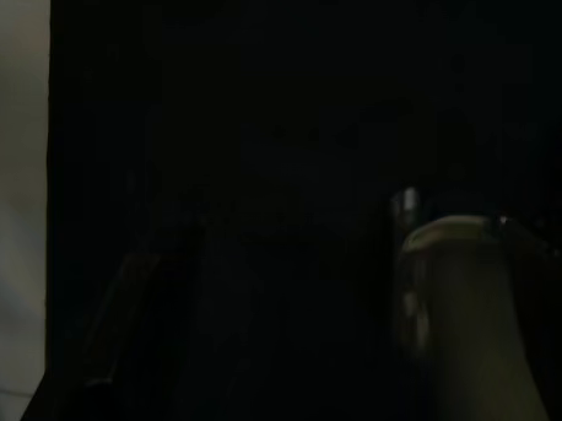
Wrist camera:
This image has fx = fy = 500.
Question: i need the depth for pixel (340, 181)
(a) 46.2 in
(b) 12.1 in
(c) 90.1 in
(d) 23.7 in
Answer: (d)

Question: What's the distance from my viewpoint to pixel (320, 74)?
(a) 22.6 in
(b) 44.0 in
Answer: (a)

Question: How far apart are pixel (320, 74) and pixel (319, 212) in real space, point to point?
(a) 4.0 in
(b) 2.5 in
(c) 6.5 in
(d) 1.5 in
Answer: (c)

